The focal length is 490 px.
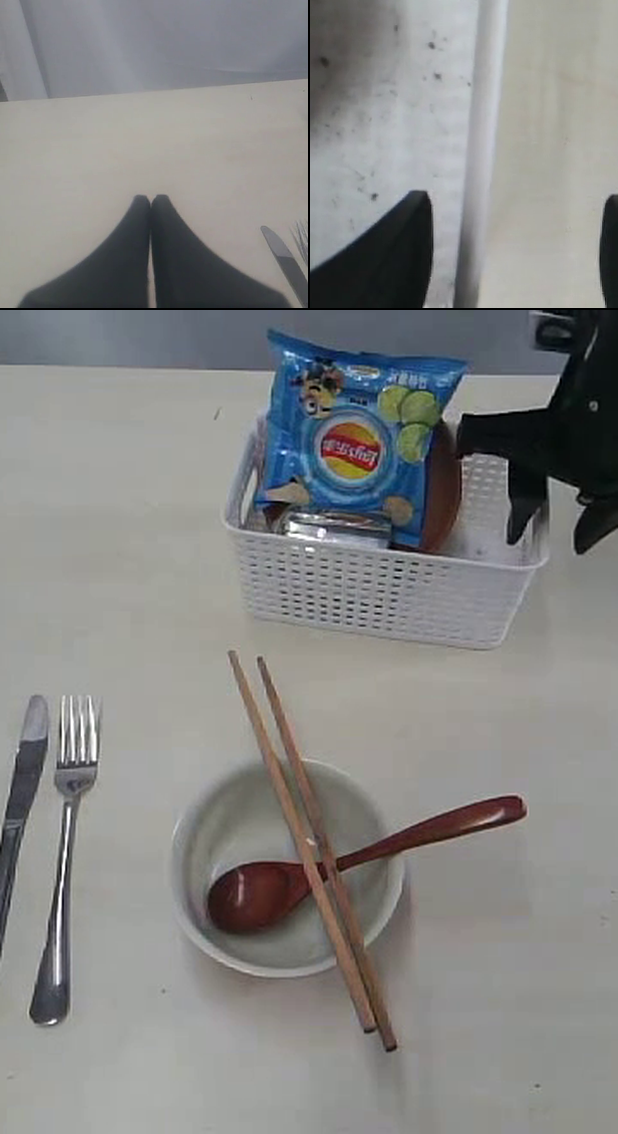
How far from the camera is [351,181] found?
0.19 meters

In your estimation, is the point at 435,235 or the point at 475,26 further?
the point at 435,235

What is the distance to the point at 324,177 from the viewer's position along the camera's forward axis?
0.635 feet

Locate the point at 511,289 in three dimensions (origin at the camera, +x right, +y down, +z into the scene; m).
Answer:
(0.018, 0.051, 0.192)

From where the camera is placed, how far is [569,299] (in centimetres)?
18.9

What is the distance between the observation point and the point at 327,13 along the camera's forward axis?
17.4cm

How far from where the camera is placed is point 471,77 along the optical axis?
6.74 inches

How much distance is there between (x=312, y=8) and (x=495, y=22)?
0.07m

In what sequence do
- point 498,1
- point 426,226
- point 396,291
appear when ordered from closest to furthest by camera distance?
point 396,291, point 426,226, point 498,1

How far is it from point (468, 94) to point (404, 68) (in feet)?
0.08

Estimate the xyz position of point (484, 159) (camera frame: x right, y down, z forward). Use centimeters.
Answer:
(0.7, 0.2, 17.9)

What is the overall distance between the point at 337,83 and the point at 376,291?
0.12 metres

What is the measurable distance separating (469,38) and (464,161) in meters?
0.04

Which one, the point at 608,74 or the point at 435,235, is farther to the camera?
the point at 435,235

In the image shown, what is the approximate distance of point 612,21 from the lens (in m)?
0.16

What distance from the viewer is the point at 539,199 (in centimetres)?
18.0

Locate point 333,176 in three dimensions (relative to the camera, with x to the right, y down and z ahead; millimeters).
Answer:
(-49, 8, 192)

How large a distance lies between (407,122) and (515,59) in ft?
0.15

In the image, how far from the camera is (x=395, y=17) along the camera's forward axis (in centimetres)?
17.0

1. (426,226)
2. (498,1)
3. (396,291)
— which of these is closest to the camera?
(396,291)

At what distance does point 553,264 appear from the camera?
0.19 m

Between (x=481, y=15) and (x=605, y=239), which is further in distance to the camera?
(x=481, y=15)

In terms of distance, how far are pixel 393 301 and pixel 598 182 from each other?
103mm
